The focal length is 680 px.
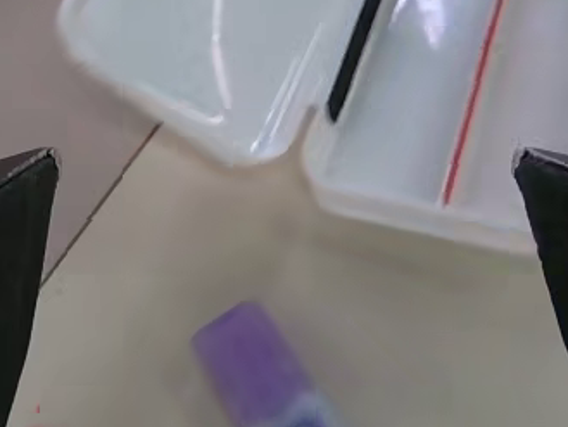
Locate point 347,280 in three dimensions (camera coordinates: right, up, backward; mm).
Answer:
(19, -21, -219)

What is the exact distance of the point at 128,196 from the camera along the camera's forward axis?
0.861 feet

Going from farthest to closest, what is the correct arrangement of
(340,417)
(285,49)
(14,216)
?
(285,49) > (340,417) > (14,216)

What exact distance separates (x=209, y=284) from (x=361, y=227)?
0.05m

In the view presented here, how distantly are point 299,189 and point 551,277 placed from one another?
145mm

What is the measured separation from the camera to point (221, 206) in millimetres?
247

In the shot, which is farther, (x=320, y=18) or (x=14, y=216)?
(x=320, y=18)

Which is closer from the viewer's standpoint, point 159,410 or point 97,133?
point 159,410

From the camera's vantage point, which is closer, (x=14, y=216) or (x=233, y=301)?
(x=14, y=216)

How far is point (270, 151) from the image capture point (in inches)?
9.47

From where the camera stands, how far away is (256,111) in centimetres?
23.9

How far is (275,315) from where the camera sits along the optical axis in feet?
0.72

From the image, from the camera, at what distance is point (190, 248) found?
0.24m

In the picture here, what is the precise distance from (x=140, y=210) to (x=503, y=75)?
0.453 feet

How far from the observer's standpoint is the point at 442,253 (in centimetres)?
21.4

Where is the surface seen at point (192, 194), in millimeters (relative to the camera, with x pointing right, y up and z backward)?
(-34, 7, -253)

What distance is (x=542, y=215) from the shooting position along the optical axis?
0.10 m

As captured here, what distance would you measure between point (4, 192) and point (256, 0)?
0.586 ft

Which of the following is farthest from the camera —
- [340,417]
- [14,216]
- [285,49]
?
[285,49]

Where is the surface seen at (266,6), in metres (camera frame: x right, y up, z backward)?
(-0.006, 0.075, -0.243)

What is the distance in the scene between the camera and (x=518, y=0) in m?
0.25
